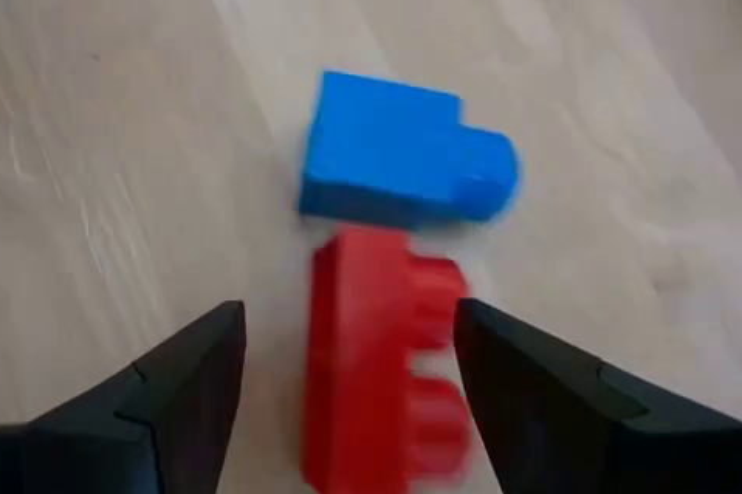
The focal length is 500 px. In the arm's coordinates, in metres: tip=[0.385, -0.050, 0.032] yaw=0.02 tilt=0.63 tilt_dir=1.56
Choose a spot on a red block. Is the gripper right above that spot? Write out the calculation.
Red block: pixel (384, 356)
Spot straight below the gripper: (348, 320)
Error right in the image ≈ 0.009 m
Error up in the image ≈ -0.008 m
Image right, in the arm's axes = (cos(yaw), sin(yaw)) = (cos(0.02), sin(0.02)) = (1.000, 0.020)
Image up, in the arm's axes = (-sin(yaw), cos(yaw)) = (-0.020, 1.000)
Move = error right * image right + error up * image up = 0.009 * (1.000, 0.020) + (-0.008) * (-0.020, 1.000) = (0.009, -0.008) m
Goal = tip + move = (0.385, -0.050) + (0.009, -0.008) = (0.394, -0.058) m
Distance to move = sqrt(0.009^2 + (-0.008)^2) = 0.012 m
Lined up (within 0.02 m)? 0.012 < 0.02, so yes
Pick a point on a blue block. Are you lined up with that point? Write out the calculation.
Blue block: pixel (400, 164)
Spot straight below the gripper: (348, 320)
Error right in the image ≈ 0.014 m
Error up in the image ≈ 0.039 m
Image right, in the arm's axes = (cos(yaw), sin(yaw)) = (cos(0.02), sin(0.02)) = (1.000, 0.020)
Image up, in the arm's axes = (-sin(yaw), cos(yaw)) = (-0.020, 1.000)
Move = error right * image right + error up * image up = 0.014 * (1.000, 0.020) + 0.039 * (-0.020, 1.000) = (0.013, 0.039) m
Goal = tip + move = (0.385, -0.050) + (0.013, 0.039) = (0.398, -0.011) m
Distance to move = sqrt(0.013^2 + 0.039^2) = 0.041 m
Lined up (within 0.02 m)? 0.041 >= 0.02, so no
